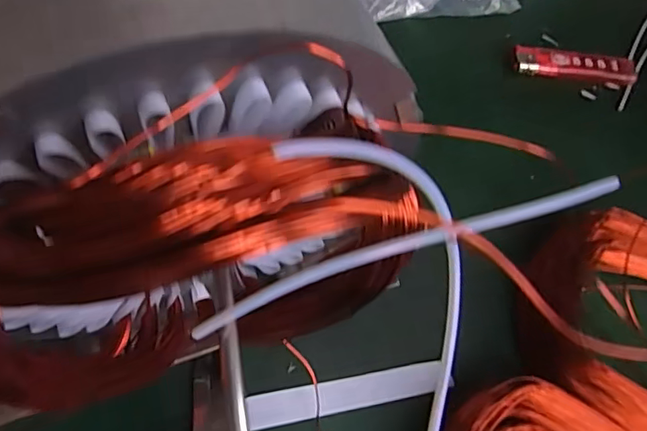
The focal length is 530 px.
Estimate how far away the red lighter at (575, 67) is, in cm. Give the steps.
Opposite edges: (514, 58), (636, 73)
True size ≈ 8.5 cm
Apparent size = √((636 - 514)² + (73 - 58)²) = 123 px
Distance = focal length · true size / apparent size = 530 · 8.5 / 123 = 36.6 cm
